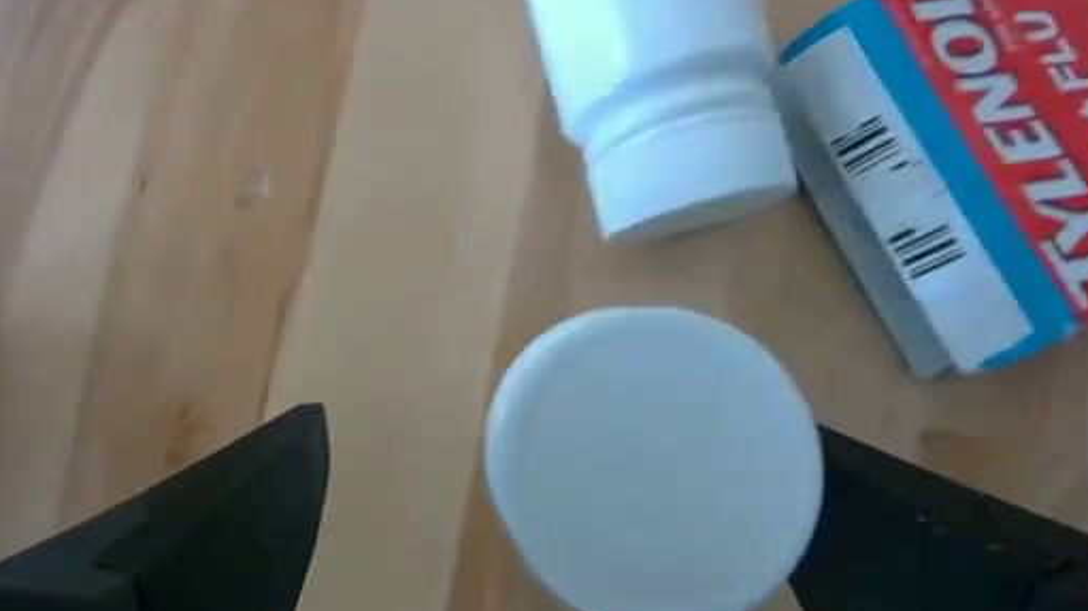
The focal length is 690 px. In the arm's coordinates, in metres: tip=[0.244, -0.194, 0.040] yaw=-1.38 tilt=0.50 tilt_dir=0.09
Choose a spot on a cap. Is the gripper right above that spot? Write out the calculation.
Cap: at (654, 456)
Spot straight below the gripper: (542, 435)
Error right in the image ≈ 0.005 m
Error up in the image ≈ -0.001 m
Image right, in the arm's axes = (cos(yaw), sin(yaw)) = (cos(-1.38), sin(-1.38)) = (0.190, -0.982)
Image up, in the arm's axes = (-sin(yaw), cos(yaw)) = (0.982, 0.190)
Move = error right · image right + error up · image up = 0.005 · (0.190, -0.982) + (-0.001) · (0.982, 0.190) = (0.000, -0.005) m
Target = tip + move = (0.244, -0.194) + (0.000, -0.005) = (0.244, -0.199) m
Distance to move = √(0.000² + (-0.005)²) = 0.005 m
Lined up (within 0.02 m)? 0.005 < 0.02, so yes
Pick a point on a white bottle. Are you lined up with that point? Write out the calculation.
White bottle: at (646, 3)
Spot straight below the gripper: (542, 435)
Error right in the image ≈ 0.015 m
Error up in the image ≈ 0.065 m
Image right, in the arm's axes = (cos(yaw), sin(yaw)) = (cos(-1.38), sin(-1.38)) = (0.190, -0.982)
Image up, in the arm's axes = (-sin(yaw), cos(yaw)) = (0.982, 0.190)
Move = error right · image right + error up · image up = 0.015 · (0.190, -0.982) + 0.065 · (0.982, 0.190) = (0.067, -0.002) m
Target = tip + move = (0.244, -0.194) + (0.067, -0.002) = (0.311, -0.196) m
Distance to move = √(0.067² + (-0.002)²) = 0.067 m
Lined up (within 0.02 m)? 0.067 ≥ 0.02, so no
